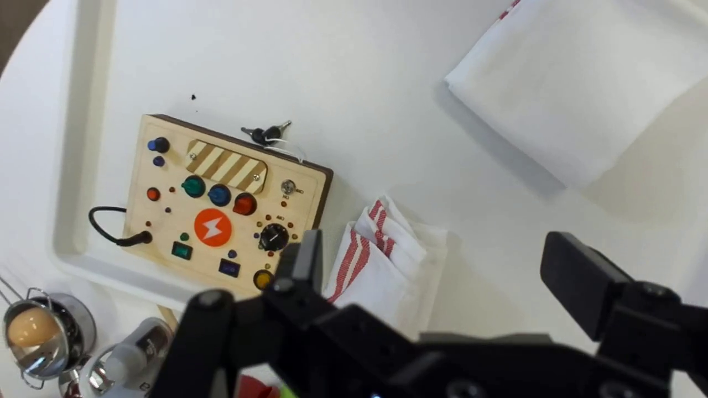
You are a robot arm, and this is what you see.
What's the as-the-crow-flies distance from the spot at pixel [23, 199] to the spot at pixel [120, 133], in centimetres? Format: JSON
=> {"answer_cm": 16.5}
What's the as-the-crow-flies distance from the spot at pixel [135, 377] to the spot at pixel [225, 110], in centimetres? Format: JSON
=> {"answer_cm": 30.4}
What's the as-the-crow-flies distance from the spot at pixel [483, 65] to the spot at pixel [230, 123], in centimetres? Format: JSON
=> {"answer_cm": 25.0}
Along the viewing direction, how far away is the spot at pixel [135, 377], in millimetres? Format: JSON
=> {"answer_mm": 441}
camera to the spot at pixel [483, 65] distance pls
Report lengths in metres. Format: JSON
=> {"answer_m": 0.344}
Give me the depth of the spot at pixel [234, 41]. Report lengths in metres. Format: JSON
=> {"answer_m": 0.402}
